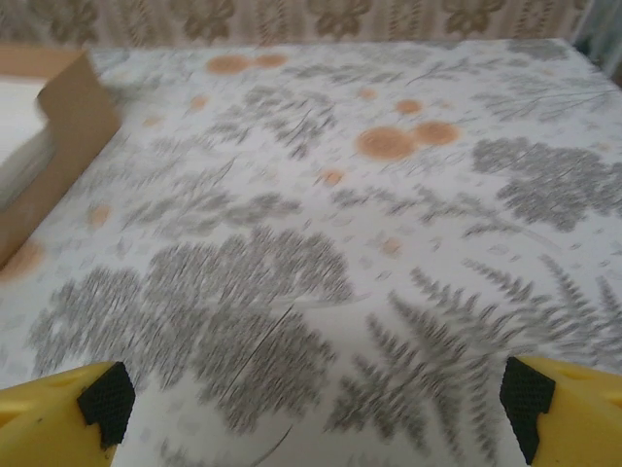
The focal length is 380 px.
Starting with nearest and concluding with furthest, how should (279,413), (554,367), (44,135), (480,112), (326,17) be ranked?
1. (554,367)
2. (279,413)
3. (44,135)
4. (480,112)
5. (326,17)

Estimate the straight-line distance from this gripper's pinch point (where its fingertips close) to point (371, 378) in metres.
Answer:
0.079

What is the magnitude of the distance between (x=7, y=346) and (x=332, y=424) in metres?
0.153

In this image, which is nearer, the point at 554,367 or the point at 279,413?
the point at 554,367

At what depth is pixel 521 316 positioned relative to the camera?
0.597 ft

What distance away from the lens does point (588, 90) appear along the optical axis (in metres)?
0.320

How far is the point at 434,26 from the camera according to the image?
41.3 centimetres

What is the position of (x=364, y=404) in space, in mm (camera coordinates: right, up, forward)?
(21, -71, 157)

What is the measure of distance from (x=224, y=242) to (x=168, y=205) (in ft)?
0.161

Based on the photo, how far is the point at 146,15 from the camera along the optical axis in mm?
391

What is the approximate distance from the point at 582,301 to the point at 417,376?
0.316 ft

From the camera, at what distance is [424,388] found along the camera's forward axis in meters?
0.161

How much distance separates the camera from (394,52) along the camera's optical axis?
0.370m

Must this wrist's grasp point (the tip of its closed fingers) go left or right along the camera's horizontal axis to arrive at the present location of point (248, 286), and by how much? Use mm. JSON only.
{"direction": "left", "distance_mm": 35}

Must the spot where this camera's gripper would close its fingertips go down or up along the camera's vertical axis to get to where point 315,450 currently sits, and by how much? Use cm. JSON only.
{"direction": "down", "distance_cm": 4.8}

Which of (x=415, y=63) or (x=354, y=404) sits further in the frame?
(x=415, y=63)

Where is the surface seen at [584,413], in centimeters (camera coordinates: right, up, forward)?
(4.9, -3.3, 6.8)

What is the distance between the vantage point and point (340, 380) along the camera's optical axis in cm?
16.3

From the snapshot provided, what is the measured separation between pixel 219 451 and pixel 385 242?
129 millimetres

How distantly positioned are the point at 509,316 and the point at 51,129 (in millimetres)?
273

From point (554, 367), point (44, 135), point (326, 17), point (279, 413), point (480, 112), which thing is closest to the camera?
point (554, 367)

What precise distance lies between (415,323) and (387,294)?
0.065 ft

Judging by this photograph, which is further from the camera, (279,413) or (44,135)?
(44,135)

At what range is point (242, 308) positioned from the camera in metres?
0.186

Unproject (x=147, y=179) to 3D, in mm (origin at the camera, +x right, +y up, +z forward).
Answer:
(-110, 35, 249)

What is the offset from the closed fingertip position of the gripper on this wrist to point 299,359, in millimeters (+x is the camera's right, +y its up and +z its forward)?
(-7, -21, 76)

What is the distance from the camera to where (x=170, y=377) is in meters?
0.164
